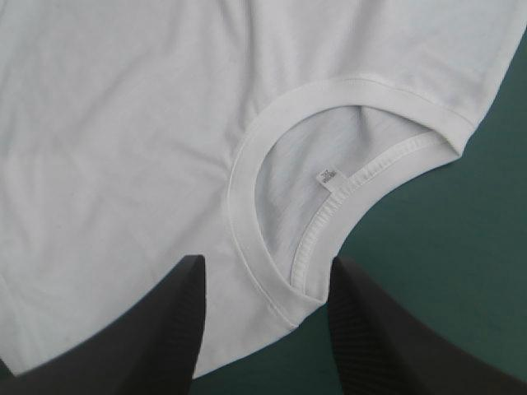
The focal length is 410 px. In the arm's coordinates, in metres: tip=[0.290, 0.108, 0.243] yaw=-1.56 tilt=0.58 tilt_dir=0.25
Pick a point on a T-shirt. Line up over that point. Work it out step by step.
T-shirt: at (231, 132)
Going straight down, the gripper lands at: (298, 272)
Gap right in the image: about -0.049 m
Gap up in the image: about 0.101 m
Image right, in the arm's axes = (cos(yaw), sin(yaw)) = (cos(-1.56), sin(-1.56)) = (0.011, -1.000)
Image up, in the arm's axes = (-sin(yaw), cos(yaw)) = (1.000, 0.011)
Move = gap right * image right + gap up * image up = -0.049 * (0.011, -1.000) + 0.101 * (1.000, 0.011) = (0.100, 0.050) m
Target = tip + move = (0.290, 0.108) + (0.100, 0.050) = (0.390, 0.158) m
Distance to move = sqrt(0.100^2 + 0.050^2) = 0.112 m
Lined up before the move (within 0.02 m)? 0.112 >= 0.02, so no
